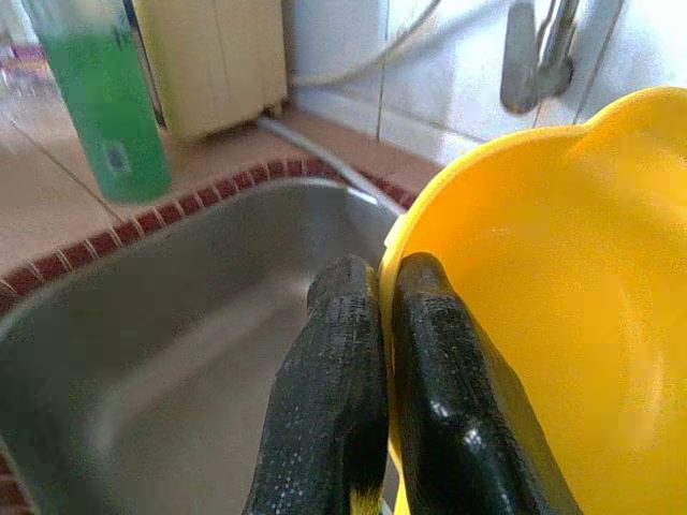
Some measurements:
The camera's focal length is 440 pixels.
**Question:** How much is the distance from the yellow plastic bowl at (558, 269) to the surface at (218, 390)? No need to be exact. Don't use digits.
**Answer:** Thirty-six centimetres.

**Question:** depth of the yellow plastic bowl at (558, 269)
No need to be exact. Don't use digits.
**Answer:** Fourteen centimetres.

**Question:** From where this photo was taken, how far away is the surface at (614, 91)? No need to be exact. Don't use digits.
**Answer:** Thirty-one centimetres.

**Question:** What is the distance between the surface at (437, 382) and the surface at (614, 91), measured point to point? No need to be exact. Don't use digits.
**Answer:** Thirty-three centimetres.

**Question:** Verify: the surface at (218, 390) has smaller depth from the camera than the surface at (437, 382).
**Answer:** No.

